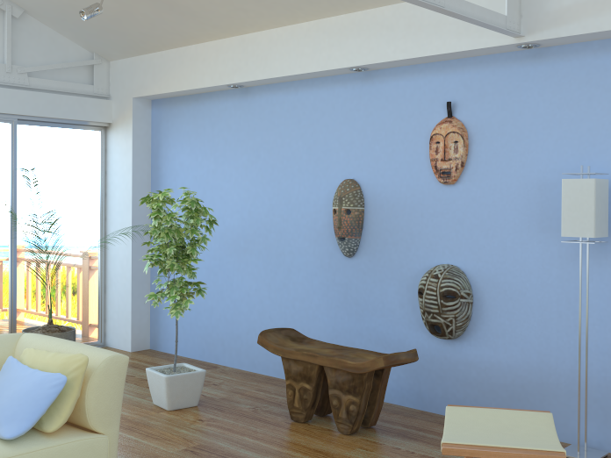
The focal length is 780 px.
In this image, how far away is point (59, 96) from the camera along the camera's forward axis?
255 inches

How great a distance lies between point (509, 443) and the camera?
300 cm

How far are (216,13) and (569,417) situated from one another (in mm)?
3515

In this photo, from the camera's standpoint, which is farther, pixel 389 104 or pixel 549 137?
pixel 389 104

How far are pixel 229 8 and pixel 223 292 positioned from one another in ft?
7.28

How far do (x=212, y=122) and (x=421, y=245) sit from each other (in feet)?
7.28

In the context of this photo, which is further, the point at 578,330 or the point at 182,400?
the point at 182,400

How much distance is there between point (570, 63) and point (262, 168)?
2449 millimetres

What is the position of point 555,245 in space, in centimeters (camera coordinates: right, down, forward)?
(139, 9, 436)

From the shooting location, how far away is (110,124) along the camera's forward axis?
6.90 metres

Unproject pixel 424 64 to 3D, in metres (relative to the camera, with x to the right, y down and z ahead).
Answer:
(0.75, -1.04, 4.90)

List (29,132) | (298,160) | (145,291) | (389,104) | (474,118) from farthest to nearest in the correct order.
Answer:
(145,291) > (29,132) > (298,160) > (389,104) > (474,118)

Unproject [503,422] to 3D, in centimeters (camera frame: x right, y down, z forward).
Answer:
(83, 81, 330)

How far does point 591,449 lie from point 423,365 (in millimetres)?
1143

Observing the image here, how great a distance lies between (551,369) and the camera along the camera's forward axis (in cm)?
439

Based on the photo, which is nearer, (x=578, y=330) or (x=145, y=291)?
(x=578, y=330)

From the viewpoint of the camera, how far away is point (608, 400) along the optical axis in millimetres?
4183

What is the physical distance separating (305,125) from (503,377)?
223 cm

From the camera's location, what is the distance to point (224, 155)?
6189 mm

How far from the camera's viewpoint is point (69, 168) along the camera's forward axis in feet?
22.0

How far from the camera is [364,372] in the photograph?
4300 millimetres

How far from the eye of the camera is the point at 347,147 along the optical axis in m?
5.34

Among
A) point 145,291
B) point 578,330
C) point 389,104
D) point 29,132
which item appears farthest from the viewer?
point 145,291
